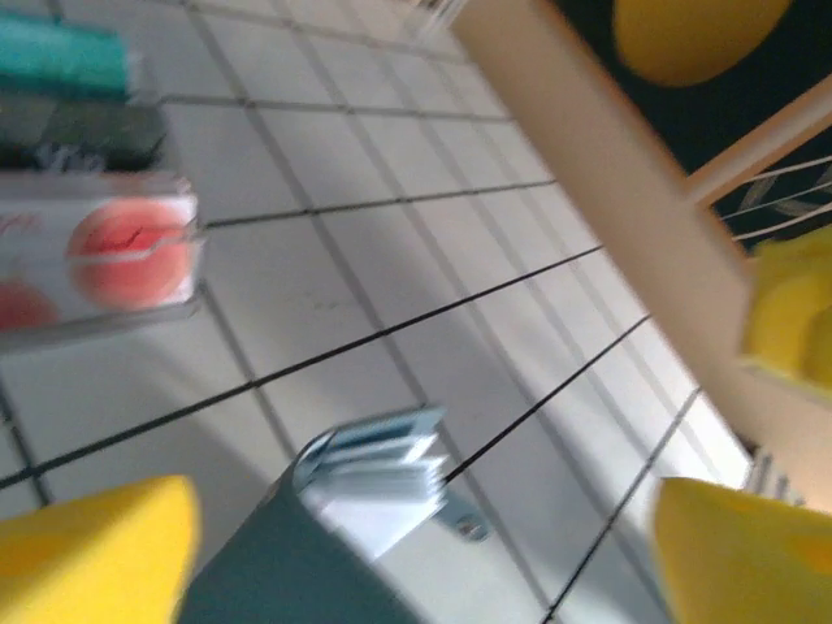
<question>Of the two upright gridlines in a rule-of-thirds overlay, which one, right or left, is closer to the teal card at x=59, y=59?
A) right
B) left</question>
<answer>B</answer>
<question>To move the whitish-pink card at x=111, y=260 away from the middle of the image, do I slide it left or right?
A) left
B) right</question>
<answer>A</answer>
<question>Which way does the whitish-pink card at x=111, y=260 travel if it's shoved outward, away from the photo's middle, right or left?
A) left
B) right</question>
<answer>A</answer>
